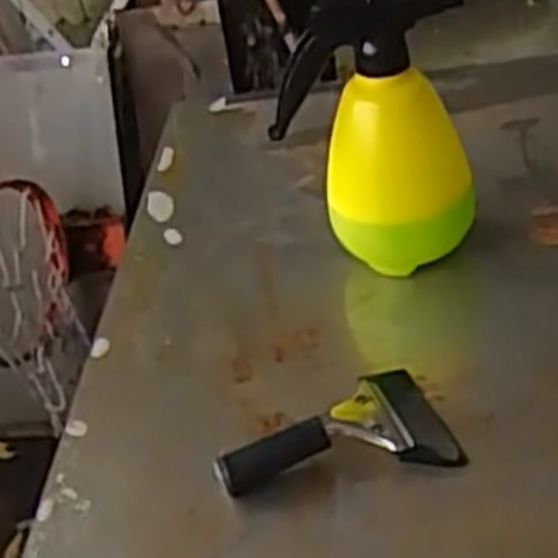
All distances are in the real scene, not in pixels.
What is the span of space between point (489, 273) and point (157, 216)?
432mm

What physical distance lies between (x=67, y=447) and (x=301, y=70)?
40.4 cm

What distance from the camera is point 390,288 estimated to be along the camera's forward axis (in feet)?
3.438

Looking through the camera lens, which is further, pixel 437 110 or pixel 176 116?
pixel 176 116

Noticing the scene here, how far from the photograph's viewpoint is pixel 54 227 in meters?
2.090

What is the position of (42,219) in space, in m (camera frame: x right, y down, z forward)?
(-0.436, -0.113, 2.052)

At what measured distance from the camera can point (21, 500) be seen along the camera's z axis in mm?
2120

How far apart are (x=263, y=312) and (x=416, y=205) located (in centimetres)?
18.5

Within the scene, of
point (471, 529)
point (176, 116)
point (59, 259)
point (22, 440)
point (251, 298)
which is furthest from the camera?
point (22, 440)

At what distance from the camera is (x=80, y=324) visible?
2.084 m

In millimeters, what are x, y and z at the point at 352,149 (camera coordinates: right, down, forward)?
(70, -123, 1018)

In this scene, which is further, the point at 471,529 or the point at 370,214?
the point at 370,214

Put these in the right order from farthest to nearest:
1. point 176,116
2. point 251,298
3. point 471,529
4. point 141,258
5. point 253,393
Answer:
point 176,116, point 141,258, point 251,298, point 253,393, point 471,529

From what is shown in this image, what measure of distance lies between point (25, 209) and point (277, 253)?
0.963 meters

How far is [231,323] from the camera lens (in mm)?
1072

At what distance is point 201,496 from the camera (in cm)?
84.4

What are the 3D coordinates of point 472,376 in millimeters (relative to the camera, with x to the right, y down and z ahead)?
(163, 82, 903)

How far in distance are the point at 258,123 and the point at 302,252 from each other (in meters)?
0.369

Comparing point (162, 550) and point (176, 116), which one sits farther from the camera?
point (176, 116)

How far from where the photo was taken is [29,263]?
1980 mm

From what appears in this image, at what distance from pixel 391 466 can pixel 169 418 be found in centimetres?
22.2

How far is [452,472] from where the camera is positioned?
81.4 centimetres

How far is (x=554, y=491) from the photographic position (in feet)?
2.566
